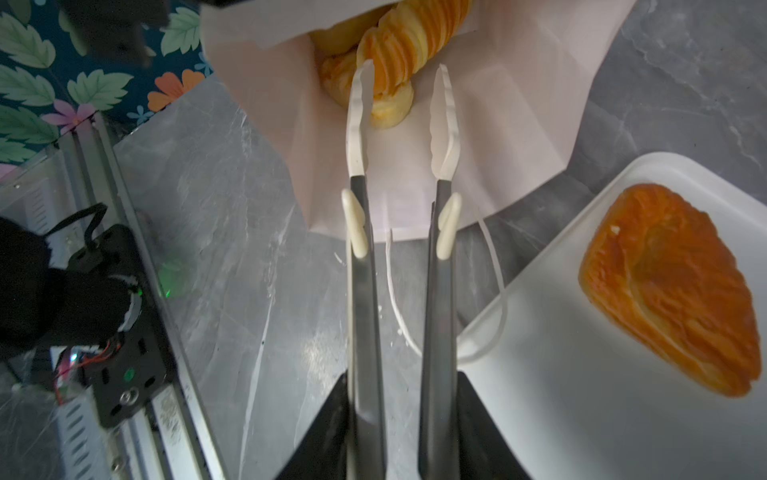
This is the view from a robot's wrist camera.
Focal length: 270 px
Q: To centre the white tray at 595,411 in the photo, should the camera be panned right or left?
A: right
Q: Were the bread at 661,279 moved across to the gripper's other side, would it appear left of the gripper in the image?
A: yes
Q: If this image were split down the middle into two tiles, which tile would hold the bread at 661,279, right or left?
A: right
